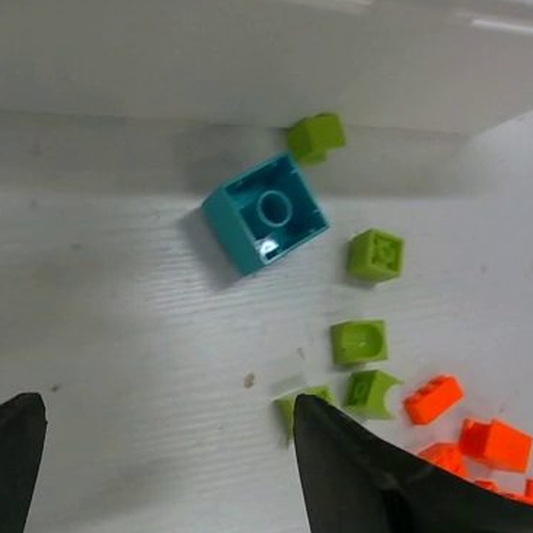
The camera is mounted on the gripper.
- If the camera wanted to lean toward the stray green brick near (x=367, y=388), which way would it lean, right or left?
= right
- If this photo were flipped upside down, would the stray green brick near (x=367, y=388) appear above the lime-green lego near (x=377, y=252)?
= yes
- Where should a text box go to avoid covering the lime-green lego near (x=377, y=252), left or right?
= left
